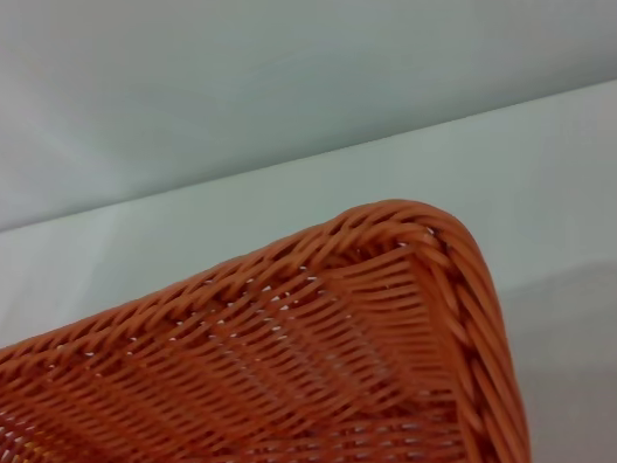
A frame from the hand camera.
> Which of these is closer to the viewer: pixel (424, 462) or pixel (295, 14)?
The nearer one is pixel (424, 462).
> What's the depth of pixel (512, 90) in this frame?
It's about 46.1 cm away.
> How far does the camera sit from pixel (542, 250)?
Pixel (542, 250) sits about 36.2 cm away.
